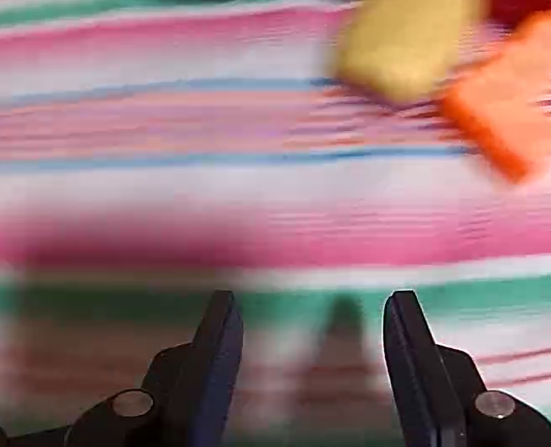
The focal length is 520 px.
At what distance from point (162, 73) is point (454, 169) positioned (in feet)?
0.382

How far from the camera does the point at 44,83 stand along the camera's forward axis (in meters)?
0.201

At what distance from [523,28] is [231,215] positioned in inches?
4.94

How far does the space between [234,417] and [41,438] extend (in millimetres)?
75

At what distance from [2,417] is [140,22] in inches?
6.56

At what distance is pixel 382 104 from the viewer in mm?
180

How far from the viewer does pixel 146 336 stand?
157 mm

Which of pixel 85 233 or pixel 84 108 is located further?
pixel 84 108

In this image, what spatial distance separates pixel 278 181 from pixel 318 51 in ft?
0.189

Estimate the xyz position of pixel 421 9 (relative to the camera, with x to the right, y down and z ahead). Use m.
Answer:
(0.051, -0.076, 0.169)

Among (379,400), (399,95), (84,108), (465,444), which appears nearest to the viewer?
(465,444)

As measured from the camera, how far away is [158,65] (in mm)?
198

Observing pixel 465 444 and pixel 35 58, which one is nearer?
pixel 465 444

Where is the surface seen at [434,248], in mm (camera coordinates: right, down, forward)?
(50, 9, 158)

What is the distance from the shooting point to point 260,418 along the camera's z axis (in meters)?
0.144

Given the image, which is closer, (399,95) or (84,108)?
(399,95)

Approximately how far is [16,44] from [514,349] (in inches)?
9.41

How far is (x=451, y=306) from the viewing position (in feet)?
0.494

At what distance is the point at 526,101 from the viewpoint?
0.157 meters

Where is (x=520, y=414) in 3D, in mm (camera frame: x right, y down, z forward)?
(39, 32, 75)

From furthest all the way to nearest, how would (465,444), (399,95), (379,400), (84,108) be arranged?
1. (84,108)
2. (399,95)
3. (379,400)
4. (465,444)

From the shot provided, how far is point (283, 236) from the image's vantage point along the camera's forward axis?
16.5 centimetres

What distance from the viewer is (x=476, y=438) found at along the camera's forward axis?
7.5 centimetres
